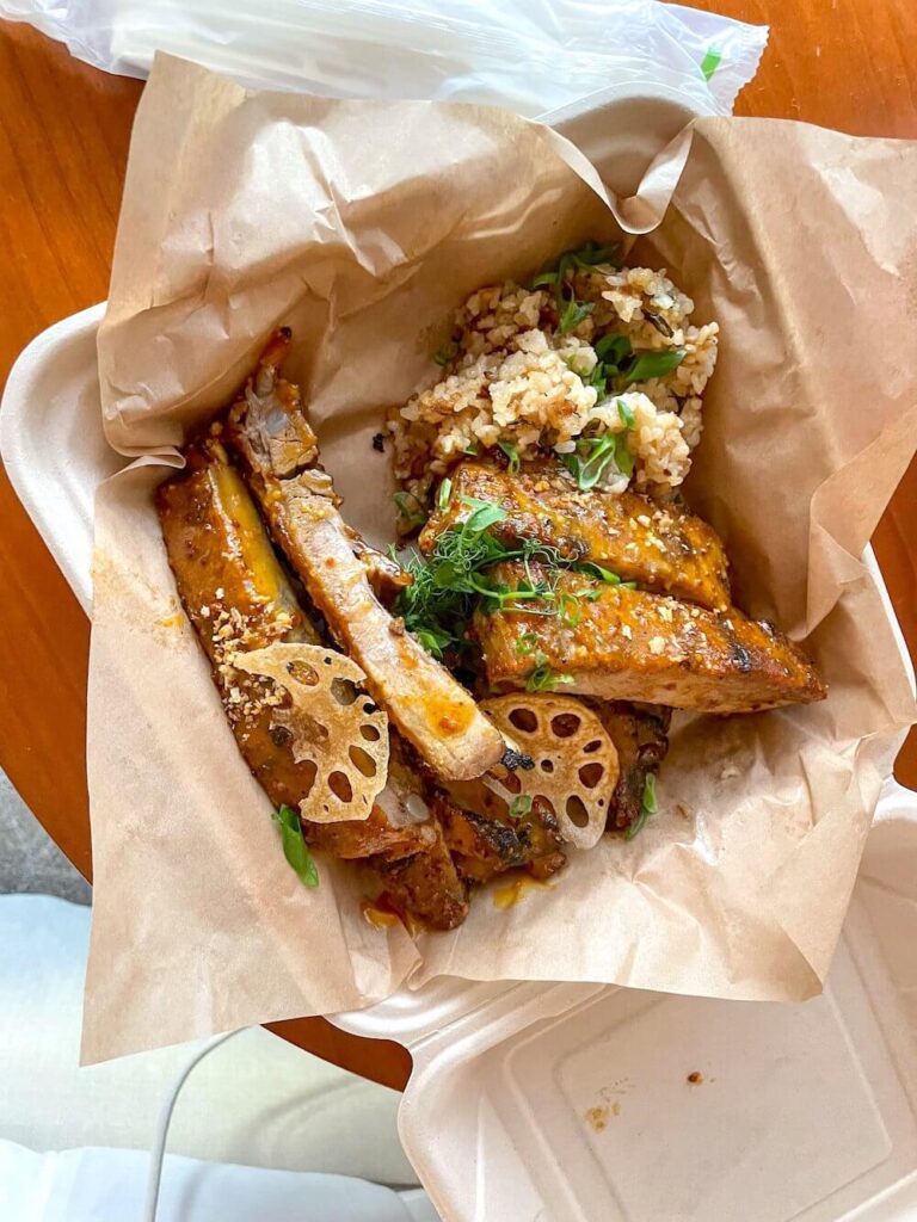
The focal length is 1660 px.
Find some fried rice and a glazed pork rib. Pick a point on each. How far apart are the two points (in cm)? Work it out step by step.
Fried rice: at (561, 380), depth ≈ 42.7 cm
Glazed pork rib: at (346, 579), depth ≈ 42.2 cm
Offset in the image plane ≈ 7.5 cm
Depth offset = 42.7 - 42.2 = 0.5 cm
Total distance = sqrt(offset in the image plane^2 + depth offset^2) = sqrt(7.5^2 + 0.5^2) = 7.5 cm
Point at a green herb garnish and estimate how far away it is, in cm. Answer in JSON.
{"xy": [469, 579], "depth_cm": 42.5}
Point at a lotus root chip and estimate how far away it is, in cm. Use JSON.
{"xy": [326, 726], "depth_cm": 41.3}
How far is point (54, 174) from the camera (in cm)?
44.4
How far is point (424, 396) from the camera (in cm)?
44.5
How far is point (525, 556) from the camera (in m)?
0.423
